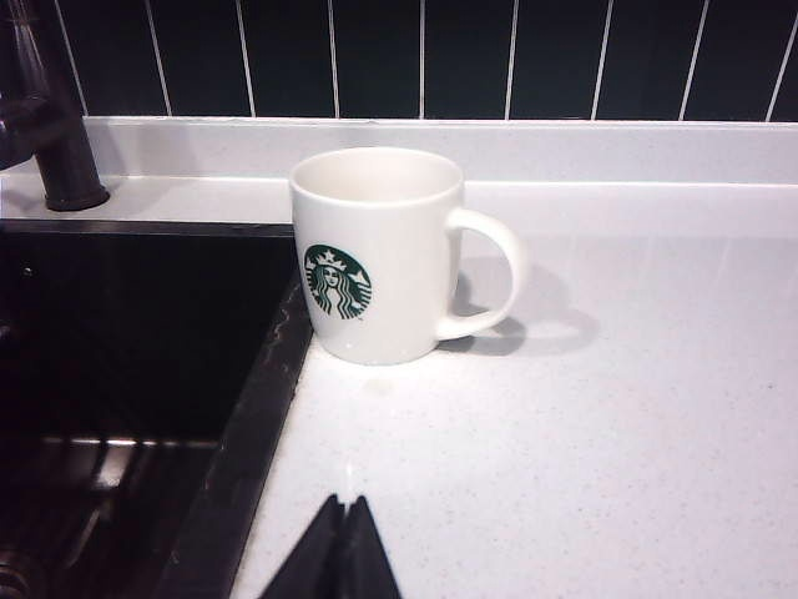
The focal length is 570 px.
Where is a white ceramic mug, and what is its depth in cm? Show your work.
Pixel: (380, 256)
Edge pixels: (299, 268), (513, 232)
Apparent span = √((513 - 299)² + (268 - 232)²) = 217 px
Actual span ≈ 10.6 cm
Distance from the camera = focal length · actual span / apparent span = 570 · 10.6 / 217 = 27.8 cm
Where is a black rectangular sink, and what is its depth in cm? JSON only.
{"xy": [137, 325], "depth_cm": 46.2}
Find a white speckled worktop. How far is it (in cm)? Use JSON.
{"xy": [599, 412], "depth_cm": 26.4}
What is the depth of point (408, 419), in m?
0.261
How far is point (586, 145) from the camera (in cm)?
51.2
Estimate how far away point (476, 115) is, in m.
0.519
